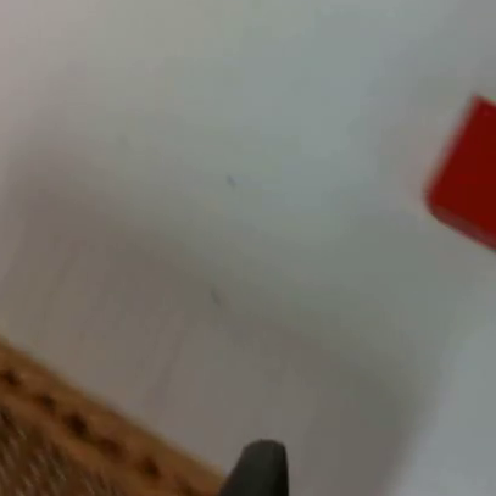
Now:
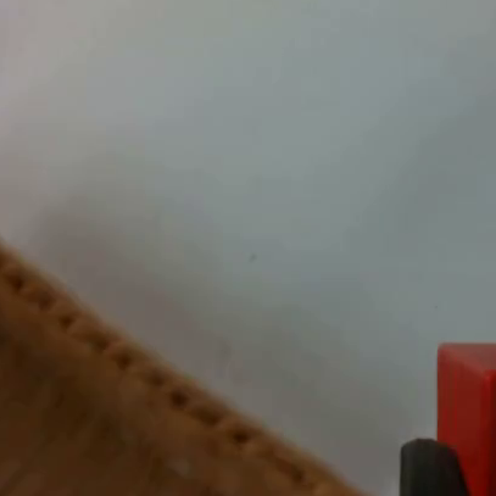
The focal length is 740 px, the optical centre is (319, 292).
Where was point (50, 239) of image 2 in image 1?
[25, 198]
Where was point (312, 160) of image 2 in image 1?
[294, 56]
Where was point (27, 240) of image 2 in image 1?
[2, 203]
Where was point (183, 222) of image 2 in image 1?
[159, 157]
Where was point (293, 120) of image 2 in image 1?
[266, 10]
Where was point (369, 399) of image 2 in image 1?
[388, 333]
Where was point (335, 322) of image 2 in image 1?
[340, 249]
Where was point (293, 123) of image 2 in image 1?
[266, 15]
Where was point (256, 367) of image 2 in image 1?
[258, 312]
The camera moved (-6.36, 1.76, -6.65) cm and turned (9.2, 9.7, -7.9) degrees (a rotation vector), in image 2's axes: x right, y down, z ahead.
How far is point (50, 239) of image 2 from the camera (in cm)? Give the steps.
In image 1: (25, 198)
Lens distortion: small
With the camera's turn undone = (25, 198) rotated by (-9.2, -9.7, 7.9) degrees = (-118, 263)
Shift in x = -118 − 50 = -168 px
Pixels from centre = -118 − 319 = -437 px
Depth = (focal length × move right − pixels from centre × move ahead) ÷ shift = (740 × (-6.36) − (-437) × (-6.65)) ÷ (-168) = (-4706.4 − 2906.05) ÷ (-168) = -7612.45 ÷ (-168) = 45.3 cm
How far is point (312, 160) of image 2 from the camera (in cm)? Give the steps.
In image 1: (294, 56)
Lens distortion: small
With the camera's turn undone = (294, 56) rotated by (-9.2, -9.7, 7.9) degrees = (194, 169)
Shift in x = 194 − 312 = -118 px
Pixels from centre = 194 − 319 = -125 px
Depth = (focal length × move right − pixels from centre × move ahead) ÷ shift = (740 × (-6.36) − (-125) × (-6.65)) ÷ (-118) = (-4706.4 − 831.25) ÷ (-118) = -5537.65 ÷ (-118) = 46.9 cm
